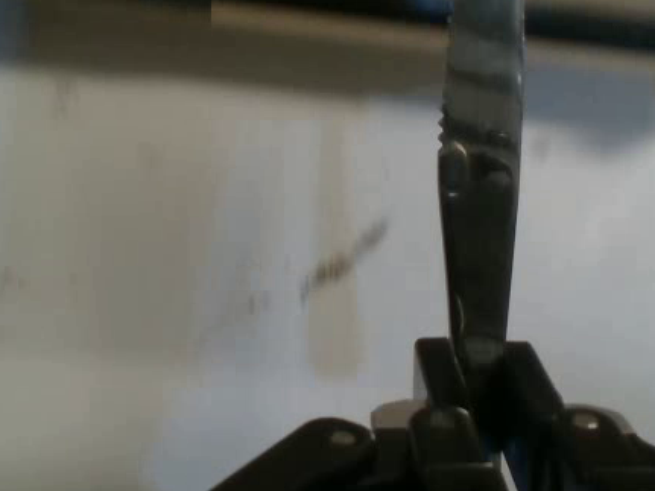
Compute the depth of the knife at (484, 105) in camera coordinates. Answer: Roughly 16.9 centimeters from the viewpoint.
Which has the larger depth value, the spot at (236, 23) or the spot at (219, 218)? Answer: It's the spot at (219, 218).
The knife at (484, 105) is how far from the spot at (67, 227)? Answer: About 21.8 centimeters, straight-line.
Need depth of the spot at (67, 227) from the camera. Answer: Estimated at 34.5 centimeters.
Checking: how far is the spot at (231, 263) from my camera right now? Answer: 34.9 centimeters or so.
How far back from the lens is the spot at (126, 160)? Answer: The spot at (126, 160) sits about 35.0 centimeters away.
